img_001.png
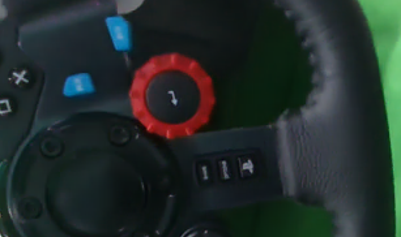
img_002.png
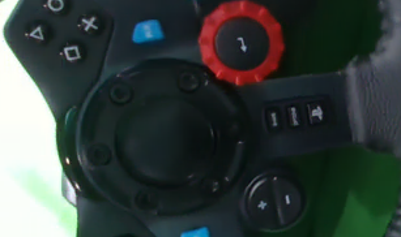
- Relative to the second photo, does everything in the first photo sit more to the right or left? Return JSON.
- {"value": "left"}
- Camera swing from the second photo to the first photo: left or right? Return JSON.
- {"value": "right"}
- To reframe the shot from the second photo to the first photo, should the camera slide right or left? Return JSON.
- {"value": "right"}
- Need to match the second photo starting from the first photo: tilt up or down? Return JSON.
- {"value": "down"}
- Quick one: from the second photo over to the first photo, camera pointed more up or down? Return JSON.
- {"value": "up"}
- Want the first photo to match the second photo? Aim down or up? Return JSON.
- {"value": "down"}
